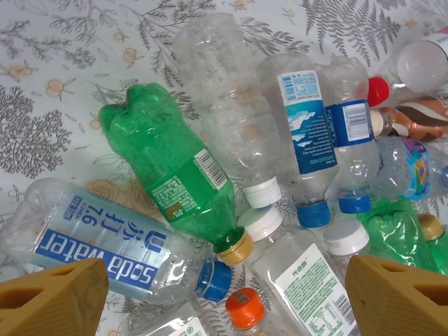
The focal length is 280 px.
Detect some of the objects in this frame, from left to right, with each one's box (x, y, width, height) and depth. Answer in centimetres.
clear plastic bottle: [0, 178, 232, 126]; 17.1 cm
colorful label plastic bottle: [31, 188, 142, 112]; 18.6 cm
green plastic bottle: [99, 83, 154, 183]; 19.8 cm
clear plastic bottle: [120, 298, 97, 38]; 21.2 cm
colorful label plastic bottle: [150, 148, 77, 75]; 19.9 cm
clear plastic bottle: [172, 13, 109, 195]; 21.6 cm
clear plastic bottle: [225, 288, 77, 48]; 22.4 cm
orange cap bottle: [225, 288, 41, 41]; 22.4 cm
clear plastic bottle: [239, 206, 119, 130]; 24.5 cm
clear plastic bottle: [257, 53, 81, 174]; 24.1 cm
colorful label plastic bottle: [275, 244, 81, 92]; 25.1 cm
colorful label plastic bottle: [277, 70, 60, 104]; 24.0 cm
clear plastic bottle: [318, 56, 61, 158]; 26.2 cm
clear plastic bottle: [323, 219, 70, 59]; 25.7 cm
colorful label plastic bottle: [326, 100, 48, 47]; 26.1 cm
green plastic bottle: [357, 198, 81, 74]; 27.2 cm
clear plastic bottle: [368, 27, 80, 80]; 32.1 cm
clear plastic bottle: [370, 136, 78, 65]; 28.7 cm
colorful label plastic bottle: [401, 139, 30, 62]; 29.5 cm

